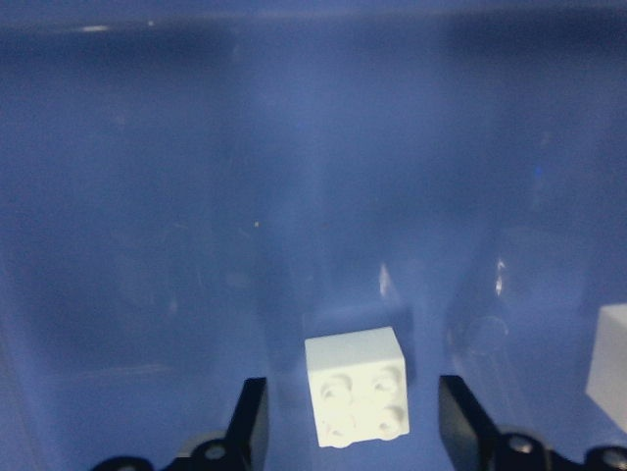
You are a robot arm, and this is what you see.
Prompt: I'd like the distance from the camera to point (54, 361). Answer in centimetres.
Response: About 16.1 centimetres.

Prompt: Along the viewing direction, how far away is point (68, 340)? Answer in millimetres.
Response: Maybe 159 millimetres.

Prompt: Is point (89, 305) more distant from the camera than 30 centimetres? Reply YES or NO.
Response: NO

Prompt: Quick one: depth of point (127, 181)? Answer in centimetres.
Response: Maybe 14.1 centimetres.

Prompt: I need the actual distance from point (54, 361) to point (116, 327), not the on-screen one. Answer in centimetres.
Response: Around 2.7 centimetres, point to point.

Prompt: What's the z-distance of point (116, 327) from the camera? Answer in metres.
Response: Roughly 0.159 metres.

